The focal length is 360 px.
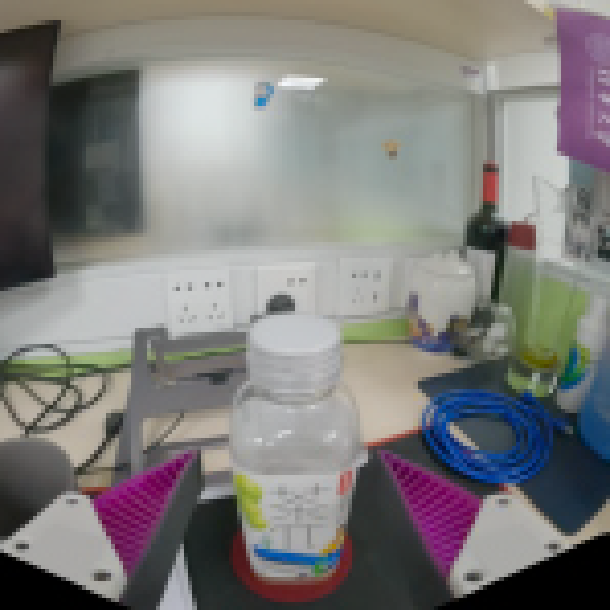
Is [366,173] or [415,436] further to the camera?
[366,173]

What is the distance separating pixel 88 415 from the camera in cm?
34.4

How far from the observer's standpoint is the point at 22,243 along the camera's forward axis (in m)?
0.30

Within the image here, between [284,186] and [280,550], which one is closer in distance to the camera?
[280,550]

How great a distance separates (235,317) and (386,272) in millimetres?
225

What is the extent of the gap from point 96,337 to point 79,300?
5.6 cm

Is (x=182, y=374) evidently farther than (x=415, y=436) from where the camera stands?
Yes

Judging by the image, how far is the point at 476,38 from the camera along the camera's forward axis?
347mm

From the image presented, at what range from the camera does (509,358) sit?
16.91 inches

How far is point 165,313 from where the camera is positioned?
1.428 feet

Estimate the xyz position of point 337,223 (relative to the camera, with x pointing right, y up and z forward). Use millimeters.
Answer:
(48, 118, 508)

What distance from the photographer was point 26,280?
0.31 m

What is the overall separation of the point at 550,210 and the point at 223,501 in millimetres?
471

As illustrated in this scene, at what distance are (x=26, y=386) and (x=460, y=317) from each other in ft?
1.93

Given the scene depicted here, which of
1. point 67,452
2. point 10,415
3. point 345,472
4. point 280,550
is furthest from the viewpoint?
point 10,415

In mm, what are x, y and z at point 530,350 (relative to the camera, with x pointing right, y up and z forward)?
(289, -55, 388)

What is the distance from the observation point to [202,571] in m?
0.19

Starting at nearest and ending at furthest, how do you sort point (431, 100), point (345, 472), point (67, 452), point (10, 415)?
1. point (345, 472)
2. point (67, 452)
3. point (10, 415)
4. point (431, 100)

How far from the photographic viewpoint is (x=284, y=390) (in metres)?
0.12

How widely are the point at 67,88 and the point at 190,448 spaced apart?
1.503 ft

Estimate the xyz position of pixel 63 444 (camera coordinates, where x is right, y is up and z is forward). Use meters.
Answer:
(-0.253, -0.147, 0.292)

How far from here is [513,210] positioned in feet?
1.96

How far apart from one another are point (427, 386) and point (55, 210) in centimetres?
53.0
